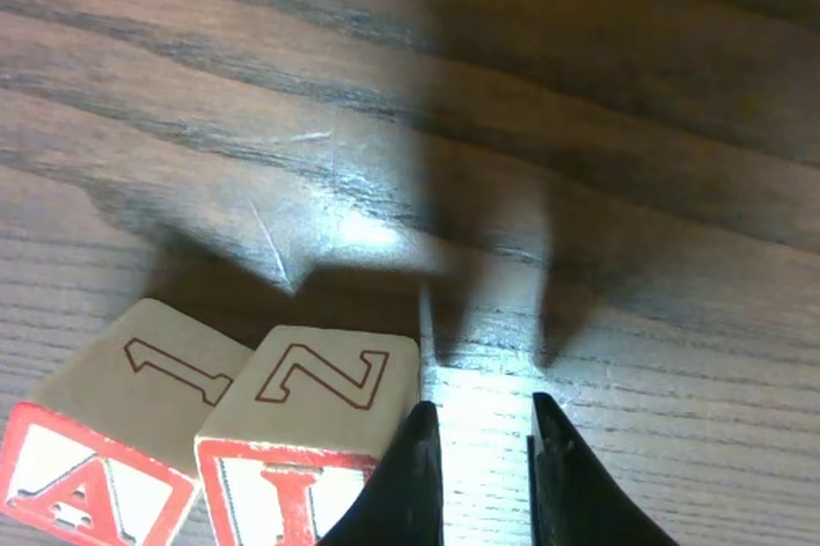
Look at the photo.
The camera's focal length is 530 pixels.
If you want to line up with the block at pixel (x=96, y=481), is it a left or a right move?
Left
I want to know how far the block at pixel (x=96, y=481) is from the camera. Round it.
3 in
